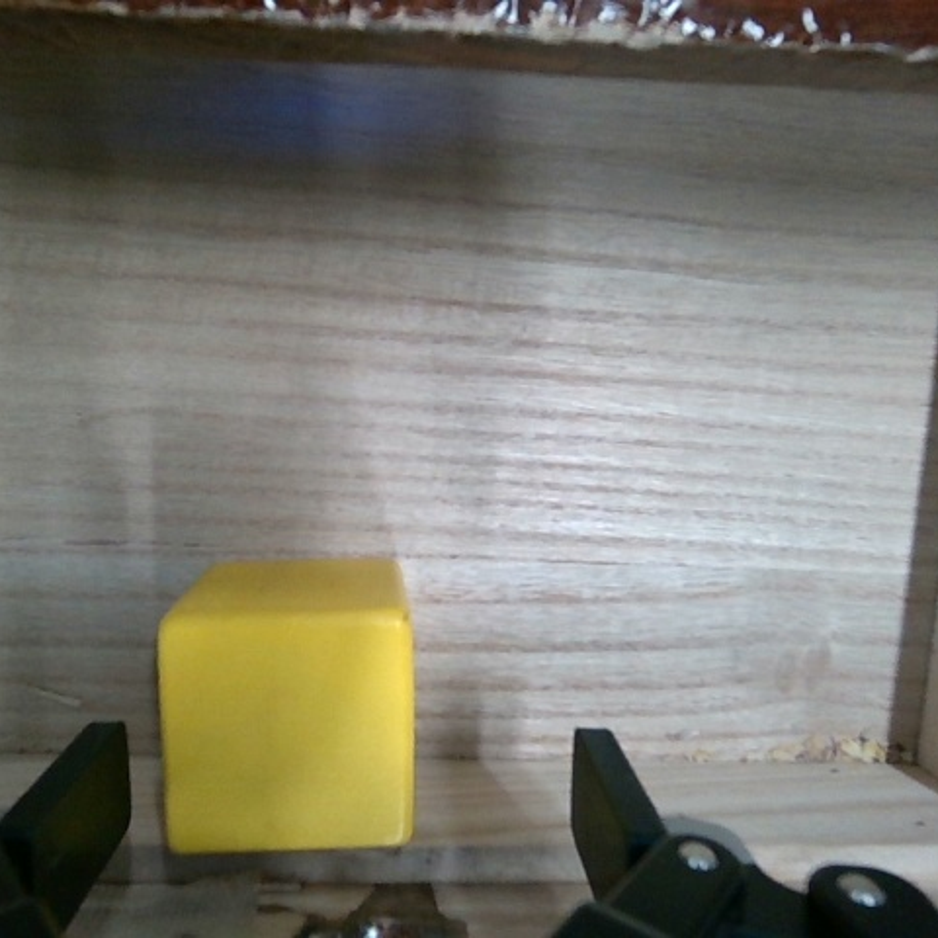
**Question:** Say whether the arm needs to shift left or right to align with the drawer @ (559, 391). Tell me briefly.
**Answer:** Right!

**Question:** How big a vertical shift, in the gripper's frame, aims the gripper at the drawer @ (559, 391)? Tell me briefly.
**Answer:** A correction of 0.08 m up.

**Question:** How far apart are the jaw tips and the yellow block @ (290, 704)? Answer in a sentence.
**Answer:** The fingertips are 0.03 m from the yellow block @ (290, 704).

